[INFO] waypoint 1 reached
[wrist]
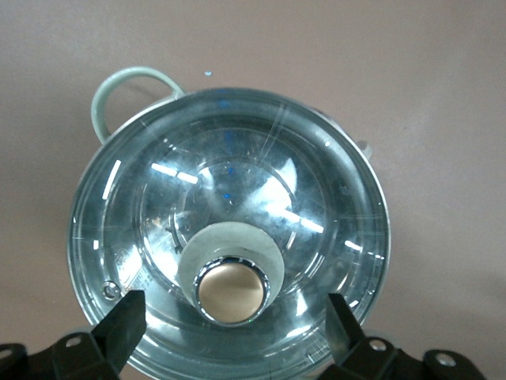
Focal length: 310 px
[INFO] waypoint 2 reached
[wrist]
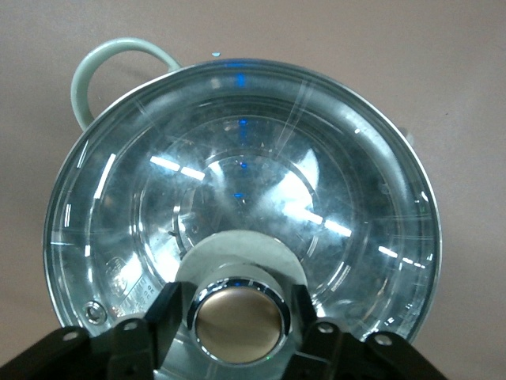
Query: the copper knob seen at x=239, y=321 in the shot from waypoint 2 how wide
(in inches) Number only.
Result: 1.5
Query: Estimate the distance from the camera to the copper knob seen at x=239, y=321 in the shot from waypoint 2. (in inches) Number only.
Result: 5.2
